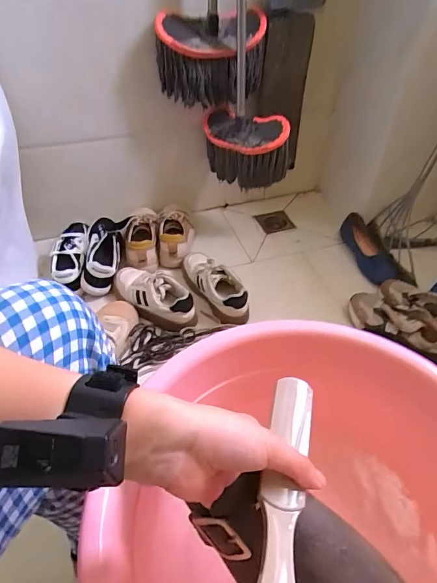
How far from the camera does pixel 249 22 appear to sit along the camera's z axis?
3.764ft

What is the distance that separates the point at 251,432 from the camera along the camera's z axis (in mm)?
255

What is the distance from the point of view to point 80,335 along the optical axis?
0.351 meters

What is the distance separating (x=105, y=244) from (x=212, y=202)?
43.8 centimetres

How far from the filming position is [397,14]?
0.868 meters

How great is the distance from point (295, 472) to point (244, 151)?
0.887 metres

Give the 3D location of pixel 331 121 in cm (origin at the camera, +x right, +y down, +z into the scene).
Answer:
(33.0, -49.8, 114.8)

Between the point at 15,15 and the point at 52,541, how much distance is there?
1000 millimetres

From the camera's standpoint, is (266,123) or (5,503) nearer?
(5,503)

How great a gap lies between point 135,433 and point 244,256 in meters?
0.915

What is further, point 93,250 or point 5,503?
point 93,250

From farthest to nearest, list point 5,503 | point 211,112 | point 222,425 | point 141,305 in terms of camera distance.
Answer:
point 211,112
point 141,305
point 5,503
point 222,425

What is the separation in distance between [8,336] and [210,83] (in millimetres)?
1006

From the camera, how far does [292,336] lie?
1.610 ft

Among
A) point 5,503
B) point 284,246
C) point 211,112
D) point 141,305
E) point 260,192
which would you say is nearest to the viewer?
point 5,503

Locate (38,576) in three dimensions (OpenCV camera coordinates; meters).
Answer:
(-0.260, 0.411, 0.567)

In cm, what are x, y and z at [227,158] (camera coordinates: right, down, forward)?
(2.4, -36.4, 107.3)

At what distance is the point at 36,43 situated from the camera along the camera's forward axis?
0.866 meters

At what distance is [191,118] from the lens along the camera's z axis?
3.492ft

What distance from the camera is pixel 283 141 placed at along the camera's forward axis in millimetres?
977

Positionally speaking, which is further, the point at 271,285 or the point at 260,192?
the point at 260,192

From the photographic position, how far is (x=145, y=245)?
1.017 meters

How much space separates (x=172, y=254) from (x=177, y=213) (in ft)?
0.478
